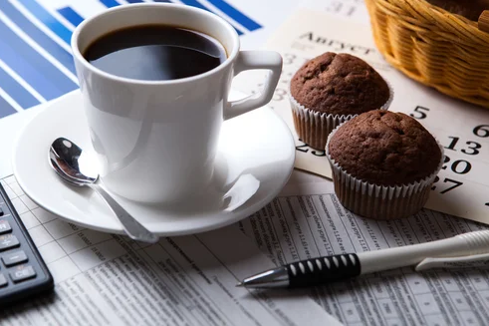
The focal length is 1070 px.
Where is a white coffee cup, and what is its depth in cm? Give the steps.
Position in the image: (162, 111)
Endpoints: (121, 194), (208, 13)
Apparent span = sqrt((208 - 121)^2 + (194 - 13)^2) = 201 px
Real span: about 9.8 cm
Distance = focal length * real span / apparent span = 1070 * 9.8 / 201 = 52.2 cm
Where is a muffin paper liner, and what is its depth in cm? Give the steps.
Position in the image: (379, 193)
Endpoints: (335, 185), (426, 198)
Apparent span = sqrt((426 - 335)^2 + (198 - 185)^2) = 92 px
Real span: about 4.7 cm
Distance = focal length * real span / apparent span = 1070 * 4.7 / 92 = 54.7 cm
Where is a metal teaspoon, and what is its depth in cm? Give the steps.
Position in the image: (75, 176)
Endpoints: (51, 145), (154, 242)
Apparent span = sqrt((154 - 51)^2 + (242 - 145)^2) = 141 px
Real span: about 7.2 cm
Distance = focal length * real span / apparent span = 1070 * 7.2 / 141 = 54.6 cm
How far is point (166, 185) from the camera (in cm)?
52.7
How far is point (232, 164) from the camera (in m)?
0.560
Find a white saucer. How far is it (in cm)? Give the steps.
Position in the image: (206, 210)
Endpoints: (13, 168), (290, 174)
Apparent span = sqrt((290 - 13)^2 + (174 - 168)^2) = 277 px
Real span: about 14.1 cm
Distance = focal length * real span / apparent span = 1070 * 14.1 / 277 = 54.5 cm
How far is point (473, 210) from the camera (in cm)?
55.2
